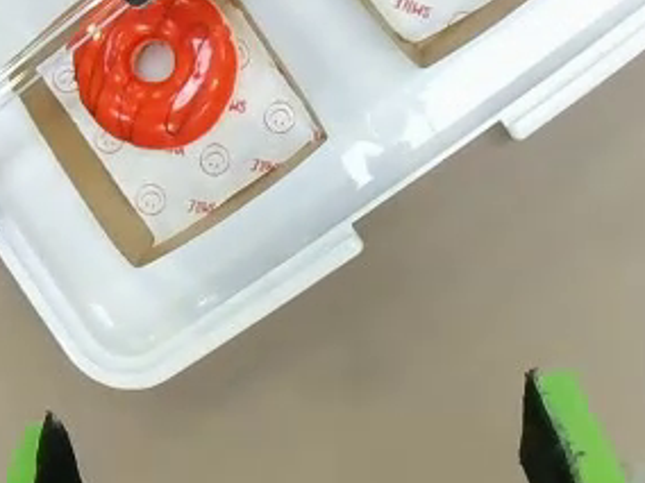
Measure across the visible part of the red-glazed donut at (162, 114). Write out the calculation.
Actual size ≈ 8.6 cm
Edges: (98, 120), (226, 25)
Apparent size = sqrt((226 - 98)^2 + (120 - 25)^2) = 159 px
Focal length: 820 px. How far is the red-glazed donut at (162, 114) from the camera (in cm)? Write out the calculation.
Distance from the camera = focal length * actual size / apparent size = 820 * 8.6 / 159 = 44.4 cm
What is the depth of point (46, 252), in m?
0.477
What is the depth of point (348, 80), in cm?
44.5
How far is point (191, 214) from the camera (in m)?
0.468
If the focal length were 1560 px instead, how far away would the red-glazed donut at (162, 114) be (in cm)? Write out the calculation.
Distance from the camera = focal length * actual size / apparent size = 1560 * 8.6 / 159 = 84.4 cm
